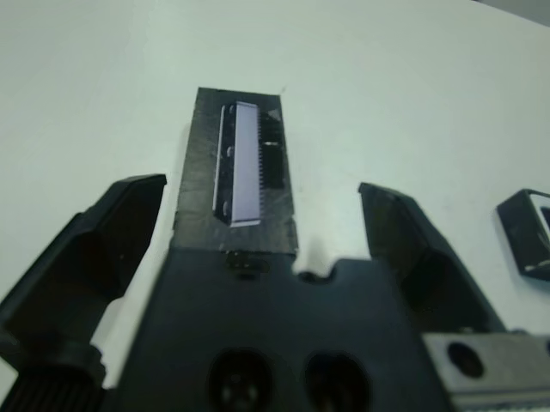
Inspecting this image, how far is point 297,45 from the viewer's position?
0.909 feet

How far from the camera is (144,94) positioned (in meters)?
0.209

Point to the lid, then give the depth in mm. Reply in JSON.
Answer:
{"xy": [246, 162], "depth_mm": 139}

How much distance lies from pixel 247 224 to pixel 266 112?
0.082 m

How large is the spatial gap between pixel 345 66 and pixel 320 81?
4.6cm

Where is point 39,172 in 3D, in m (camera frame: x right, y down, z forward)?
(-0.144, -0.022, 0.162)

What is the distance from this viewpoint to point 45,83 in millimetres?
206

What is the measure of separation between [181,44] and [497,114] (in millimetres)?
323

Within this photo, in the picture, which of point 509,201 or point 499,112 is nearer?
point 509,201

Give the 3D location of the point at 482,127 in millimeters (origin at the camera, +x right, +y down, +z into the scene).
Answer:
(206, -75, 233)

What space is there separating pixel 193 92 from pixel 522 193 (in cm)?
24.9

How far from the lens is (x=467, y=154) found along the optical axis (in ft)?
0.683

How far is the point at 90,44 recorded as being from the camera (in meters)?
0.240

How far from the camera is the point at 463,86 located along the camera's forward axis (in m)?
0.271

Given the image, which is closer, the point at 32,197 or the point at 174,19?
the point at 32,197

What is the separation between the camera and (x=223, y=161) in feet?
0.450

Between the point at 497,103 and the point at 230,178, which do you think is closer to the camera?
the point at 230,178

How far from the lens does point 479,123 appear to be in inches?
9.30
